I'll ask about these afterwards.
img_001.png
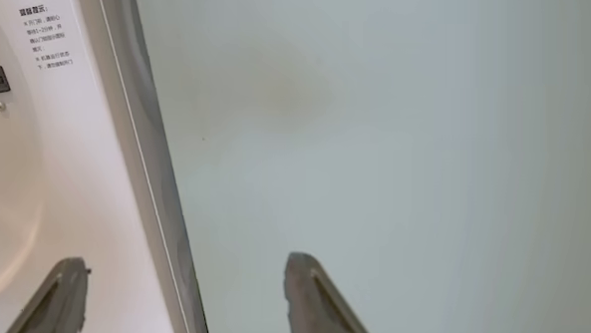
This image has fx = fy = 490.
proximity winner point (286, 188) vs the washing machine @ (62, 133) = washing machine @ (62, 133)
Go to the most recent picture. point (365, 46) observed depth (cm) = 39
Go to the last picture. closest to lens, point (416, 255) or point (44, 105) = point (44, 105)
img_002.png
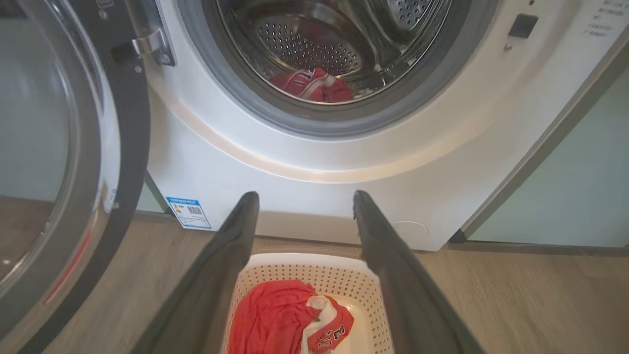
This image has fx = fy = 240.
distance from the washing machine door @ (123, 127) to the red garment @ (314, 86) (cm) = 29
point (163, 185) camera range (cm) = 46
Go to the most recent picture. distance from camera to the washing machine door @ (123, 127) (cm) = 25
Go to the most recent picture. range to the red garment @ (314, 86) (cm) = 43
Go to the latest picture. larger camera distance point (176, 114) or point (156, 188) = point (156, 188)
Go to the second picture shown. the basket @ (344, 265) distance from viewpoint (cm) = 42
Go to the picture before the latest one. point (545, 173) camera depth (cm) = 47
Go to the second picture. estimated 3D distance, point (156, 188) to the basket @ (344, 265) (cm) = 39
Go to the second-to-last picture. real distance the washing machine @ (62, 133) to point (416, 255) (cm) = 35
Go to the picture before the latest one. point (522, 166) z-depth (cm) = 47
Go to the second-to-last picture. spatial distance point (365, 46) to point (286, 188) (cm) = 14
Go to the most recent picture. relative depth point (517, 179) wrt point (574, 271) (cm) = -18
